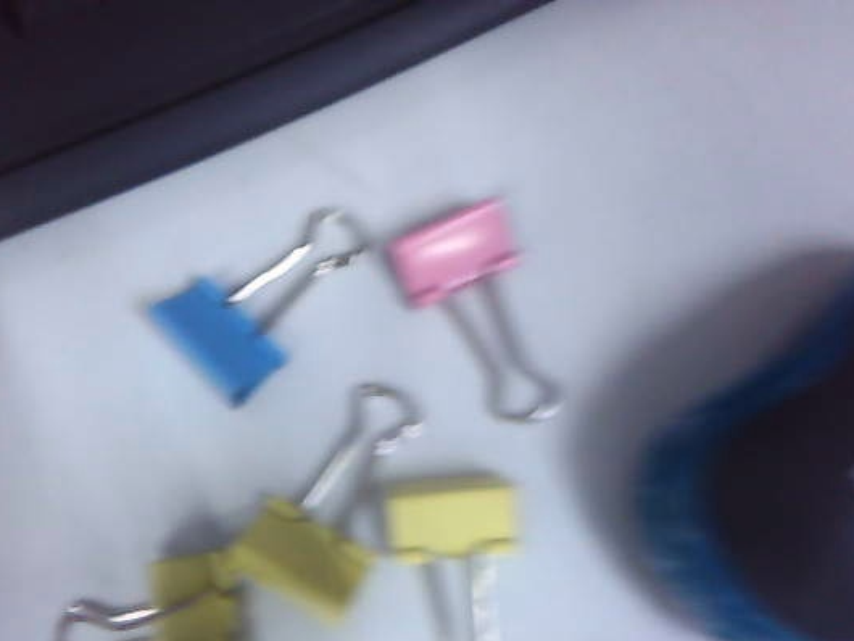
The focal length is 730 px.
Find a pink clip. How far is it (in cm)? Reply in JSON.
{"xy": [463, 248], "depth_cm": 16.0}
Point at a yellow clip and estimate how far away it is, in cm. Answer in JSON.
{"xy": [440, 516], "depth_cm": 14.9}
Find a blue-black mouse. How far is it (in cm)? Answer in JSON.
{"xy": [777, 483], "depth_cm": 12.6}
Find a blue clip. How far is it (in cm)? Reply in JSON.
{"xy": [223, 339], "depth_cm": 15.5}
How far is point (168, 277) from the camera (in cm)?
16.5
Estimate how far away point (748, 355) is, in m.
0.163
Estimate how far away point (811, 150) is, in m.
0.173
